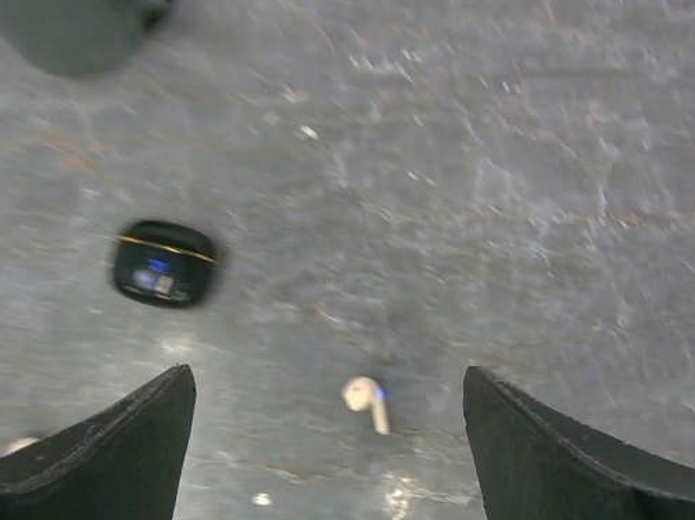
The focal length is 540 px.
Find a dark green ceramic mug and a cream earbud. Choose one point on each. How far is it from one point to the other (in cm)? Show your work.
Dark green ceramic mug: at (76, 22), depth ≈ 27.3 cm
Cream earbud: at (362, 394), depth ≈ 27.8 cm
Gap in the image plane ≈ 23.9 cm
Depth gap = 27.8 − 27.3 = 0.5 cm
Straight-line distance = √(gap in the image plane² + depth gap²) = √(23.9² + 0.5²) = 23.9 cm
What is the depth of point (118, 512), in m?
0.097
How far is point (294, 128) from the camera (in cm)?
31.1
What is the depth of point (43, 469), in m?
0.081
